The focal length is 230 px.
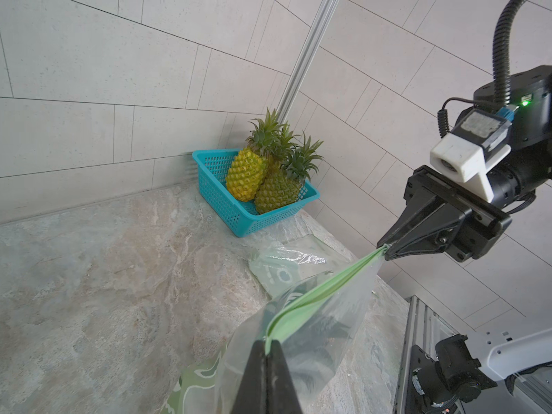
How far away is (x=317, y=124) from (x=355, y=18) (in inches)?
11.08

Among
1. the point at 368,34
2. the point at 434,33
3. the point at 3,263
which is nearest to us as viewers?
the point at 3,263

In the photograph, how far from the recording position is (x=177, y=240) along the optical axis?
1.641 feet

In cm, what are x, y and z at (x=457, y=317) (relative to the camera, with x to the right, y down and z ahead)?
(56.4, 32.2, 72.2)

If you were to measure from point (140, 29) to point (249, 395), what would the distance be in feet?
1.711

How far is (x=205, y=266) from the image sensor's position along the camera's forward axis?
0.483m

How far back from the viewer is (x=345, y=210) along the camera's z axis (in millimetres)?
829

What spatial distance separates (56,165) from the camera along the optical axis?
0.411m

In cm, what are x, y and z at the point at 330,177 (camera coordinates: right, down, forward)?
(19.1, -9.6, 83.0)

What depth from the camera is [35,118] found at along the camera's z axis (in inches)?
14.29

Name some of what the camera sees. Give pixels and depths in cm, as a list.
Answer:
- teal basket (212, 186): 58.1 cm

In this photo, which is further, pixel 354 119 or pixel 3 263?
pixel 354 119

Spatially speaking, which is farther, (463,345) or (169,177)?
(169,177)

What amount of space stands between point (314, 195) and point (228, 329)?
1.487 ft

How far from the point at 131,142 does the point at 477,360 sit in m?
0.789

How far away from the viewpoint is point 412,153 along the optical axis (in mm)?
692

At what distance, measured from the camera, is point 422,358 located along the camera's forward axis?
1.833ft

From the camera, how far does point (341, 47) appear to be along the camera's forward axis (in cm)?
72.0
